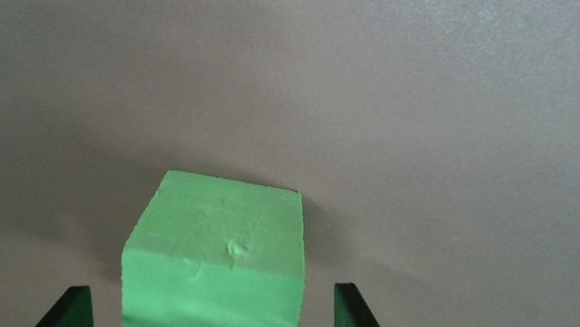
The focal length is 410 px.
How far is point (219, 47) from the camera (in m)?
0.162
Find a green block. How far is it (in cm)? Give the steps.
Pixel: (213, 263)
Opposite edges: (123, 282), (303, 282)
Apparent size = 303 - 123 = 180 px
True size ≈ 5.5 cm
Distance from the camera = focal length * true size / apparent size = 410 * 5.5 / 180 = 12.5 cm
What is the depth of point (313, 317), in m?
0.201
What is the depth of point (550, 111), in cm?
15.9
